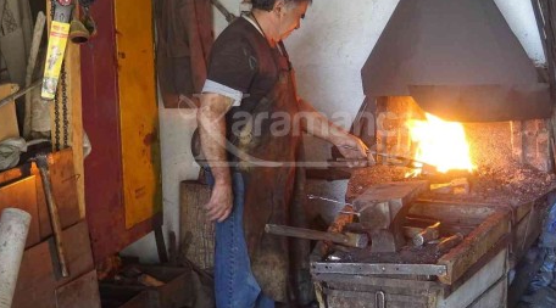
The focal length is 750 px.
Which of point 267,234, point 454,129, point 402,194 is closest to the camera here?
point 402,194

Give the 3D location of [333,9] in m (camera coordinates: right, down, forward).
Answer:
(0.33, -0.87, 4.47)

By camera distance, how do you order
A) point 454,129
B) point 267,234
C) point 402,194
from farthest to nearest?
point 454,129 > point 267,234 > point 402,194

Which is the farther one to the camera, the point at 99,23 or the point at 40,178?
the point at 99,23

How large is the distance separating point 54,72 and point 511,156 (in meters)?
2.42

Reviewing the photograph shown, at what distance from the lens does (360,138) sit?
435 centimetres

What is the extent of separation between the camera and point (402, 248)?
2.93 metres

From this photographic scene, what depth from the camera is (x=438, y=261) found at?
106 inches

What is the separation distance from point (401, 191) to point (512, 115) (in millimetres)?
1070

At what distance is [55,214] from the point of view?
3.29 meters

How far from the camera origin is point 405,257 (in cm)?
284

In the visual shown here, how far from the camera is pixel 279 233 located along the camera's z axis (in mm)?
3034

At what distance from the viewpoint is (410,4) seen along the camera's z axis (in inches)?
154

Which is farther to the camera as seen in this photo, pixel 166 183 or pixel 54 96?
pixel 166 183

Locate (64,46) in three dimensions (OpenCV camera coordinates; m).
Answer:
(-0.94, -0.47, 3.35)

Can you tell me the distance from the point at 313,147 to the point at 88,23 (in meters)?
1.60

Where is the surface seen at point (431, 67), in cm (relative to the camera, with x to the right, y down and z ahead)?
(76, -43, 374)

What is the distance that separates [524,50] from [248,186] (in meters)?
1.68

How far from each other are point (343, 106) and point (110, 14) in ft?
4.81

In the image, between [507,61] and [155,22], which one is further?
[155,22]

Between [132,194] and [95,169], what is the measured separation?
445 millimetres

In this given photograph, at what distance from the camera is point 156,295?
429cm

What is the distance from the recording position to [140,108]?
175 inches
